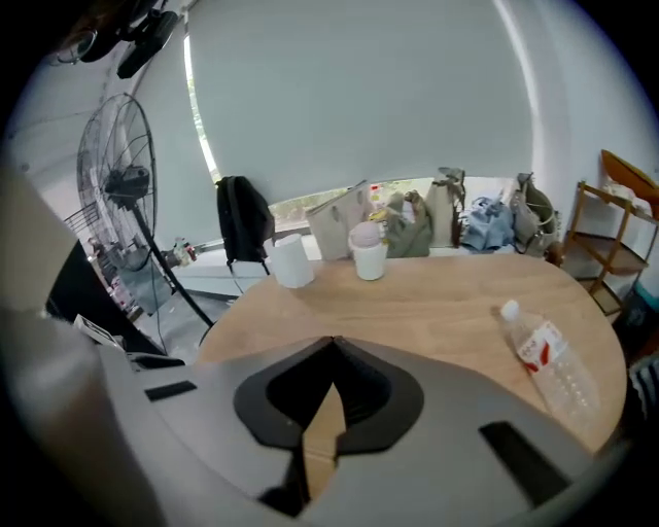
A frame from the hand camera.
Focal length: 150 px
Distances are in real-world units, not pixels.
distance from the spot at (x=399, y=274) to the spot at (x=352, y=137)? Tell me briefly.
Roughly 57.6 cm.
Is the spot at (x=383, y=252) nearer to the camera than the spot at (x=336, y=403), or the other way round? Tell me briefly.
Looks like the spot at (x=336, y=403).
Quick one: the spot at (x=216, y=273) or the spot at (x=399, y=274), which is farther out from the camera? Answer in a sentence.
My answer is the spot at (x=216, y=273).
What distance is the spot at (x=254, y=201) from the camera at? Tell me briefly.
68.7 cm or so.
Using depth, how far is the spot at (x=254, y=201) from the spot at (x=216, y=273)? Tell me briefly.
Somewhere around 63.4 cm.
